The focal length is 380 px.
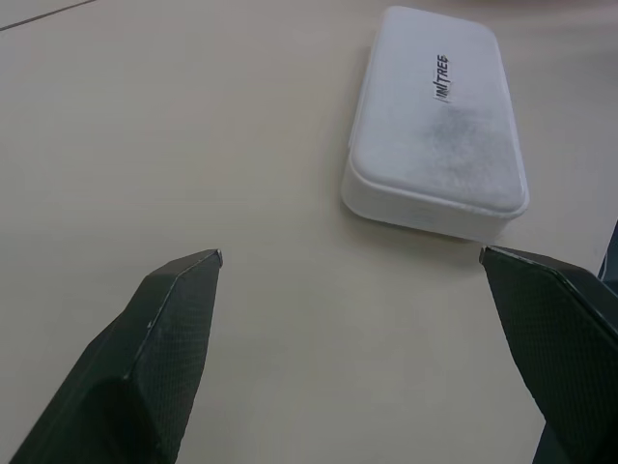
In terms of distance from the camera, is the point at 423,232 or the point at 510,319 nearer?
the point at 510,319

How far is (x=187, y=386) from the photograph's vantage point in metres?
0.072

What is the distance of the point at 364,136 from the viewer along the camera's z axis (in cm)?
18.1

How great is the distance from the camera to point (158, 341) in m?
0.062

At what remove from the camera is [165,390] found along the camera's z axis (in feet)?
0.207

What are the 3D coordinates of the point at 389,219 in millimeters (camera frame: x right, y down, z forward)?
(38, -6, 182)

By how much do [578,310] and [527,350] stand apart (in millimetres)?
18

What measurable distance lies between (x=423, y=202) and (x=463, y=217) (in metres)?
0.020

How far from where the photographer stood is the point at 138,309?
65 millimetres

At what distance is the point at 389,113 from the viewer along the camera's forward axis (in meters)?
0.191

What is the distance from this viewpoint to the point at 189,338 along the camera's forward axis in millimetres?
74

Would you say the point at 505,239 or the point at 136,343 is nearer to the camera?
the point at 136,343

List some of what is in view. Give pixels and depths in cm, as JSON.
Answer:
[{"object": "white box", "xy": [435, 124], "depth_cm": 19.0}]

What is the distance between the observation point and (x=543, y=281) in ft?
0.243

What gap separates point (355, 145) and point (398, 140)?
0.021 metres

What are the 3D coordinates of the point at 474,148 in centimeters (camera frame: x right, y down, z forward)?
(8.0, -4.1, 18.3)

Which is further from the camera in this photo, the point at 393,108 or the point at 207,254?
the point at 393,108
